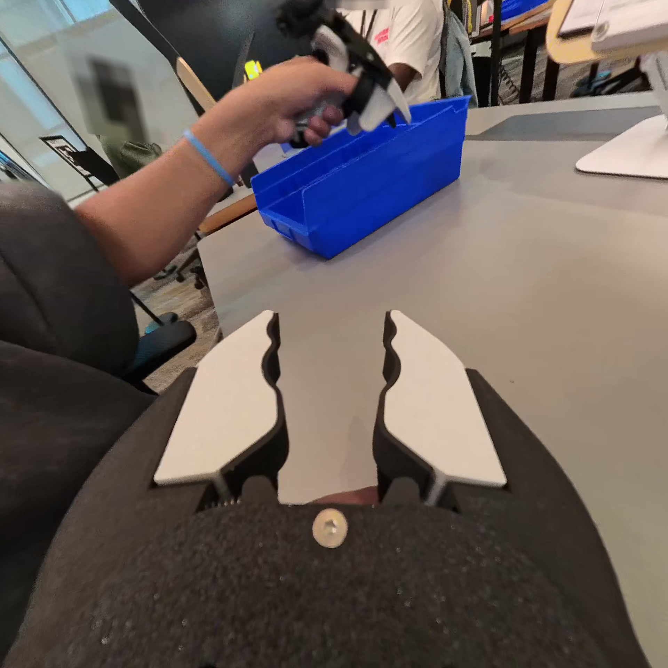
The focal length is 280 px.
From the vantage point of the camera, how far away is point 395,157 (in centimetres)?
36.7

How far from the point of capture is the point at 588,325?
0.208 metres

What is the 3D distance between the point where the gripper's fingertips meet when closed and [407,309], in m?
0.160

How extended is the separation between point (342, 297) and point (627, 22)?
34.5 cm

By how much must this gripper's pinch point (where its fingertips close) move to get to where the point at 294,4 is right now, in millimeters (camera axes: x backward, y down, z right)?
(-155, -342, -42)

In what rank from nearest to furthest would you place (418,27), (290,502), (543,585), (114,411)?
1. (543,585)
2. (290,502)
3. (114,411)
4. (418,27)

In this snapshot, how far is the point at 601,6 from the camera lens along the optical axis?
0.875 feet

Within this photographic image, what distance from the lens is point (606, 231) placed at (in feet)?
0.881

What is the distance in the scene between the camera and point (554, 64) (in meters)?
2.100

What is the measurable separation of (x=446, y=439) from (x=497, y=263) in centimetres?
27.8

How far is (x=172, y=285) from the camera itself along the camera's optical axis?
256.4 centimetres

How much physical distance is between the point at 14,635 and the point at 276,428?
208 mm

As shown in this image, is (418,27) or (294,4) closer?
(294,4)

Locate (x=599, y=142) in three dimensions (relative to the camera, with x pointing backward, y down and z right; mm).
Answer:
(-389, -266, 368)

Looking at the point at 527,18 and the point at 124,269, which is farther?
the point at 527,18

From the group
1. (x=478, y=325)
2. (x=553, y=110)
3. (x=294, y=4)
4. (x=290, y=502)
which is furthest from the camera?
(x=553, y=110)

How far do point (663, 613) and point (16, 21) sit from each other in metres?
5.727

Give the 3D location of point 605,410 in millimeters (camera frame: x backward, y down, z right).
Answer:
(-168, 46, 163)

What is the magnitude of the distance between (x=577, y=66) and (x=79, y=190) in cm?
611.6

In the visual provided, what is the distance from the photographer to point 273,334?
12.0 centimetres

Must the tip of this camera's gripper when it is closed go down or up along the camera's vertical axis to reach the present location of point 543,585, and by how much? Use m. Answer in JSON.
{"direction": "down", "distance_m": 0.048}

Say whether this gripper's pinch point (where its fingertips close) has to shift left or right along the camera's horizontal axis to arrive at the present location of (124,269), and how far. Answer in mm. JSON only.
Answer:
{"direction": "left", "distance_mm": 248}

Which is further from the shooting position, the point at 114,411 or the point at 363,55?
the point at 363,55

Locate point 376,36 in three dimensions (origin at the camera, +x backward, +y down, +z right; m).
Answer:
(-1.082, -1.151, 0.166)

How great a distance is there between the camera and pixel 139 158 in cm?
170.5

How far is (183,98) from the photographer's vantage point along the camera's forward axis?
3.642m
